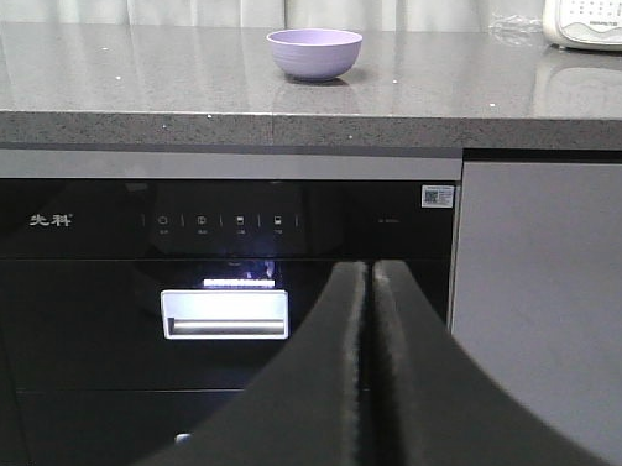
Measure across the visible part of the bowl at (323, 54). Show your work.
Actual size: about 11.5 cm
Edge pixels: (272, 54), (357, 54)
Size in pixels = 357 - 272 = 85 px
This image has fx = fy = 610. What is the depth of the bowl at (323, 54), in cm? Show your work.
Depth = focal length * actual size / size in pixels = 610 * 11.5 / 85 = 82.5 cm
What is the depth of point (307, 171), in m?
0.743
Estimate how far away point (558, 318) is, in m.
0.824
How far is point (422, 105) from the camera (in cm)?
74.4
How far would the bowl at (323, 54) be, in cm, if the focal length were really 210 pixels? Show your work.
Depth = focal length * actual size / size in pixels = 210 * 11.5 / 85 = 28.4 cm
